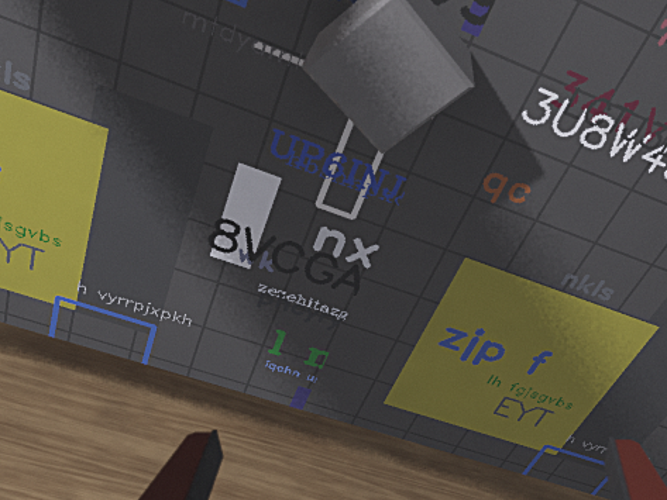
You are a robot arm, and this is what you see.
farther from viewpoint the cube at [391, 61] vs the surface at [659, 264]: The surface at [659, 264].
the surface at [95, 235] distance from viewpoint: 286mm.
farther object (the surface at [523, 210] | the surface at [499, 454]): The surface at [499, 454].
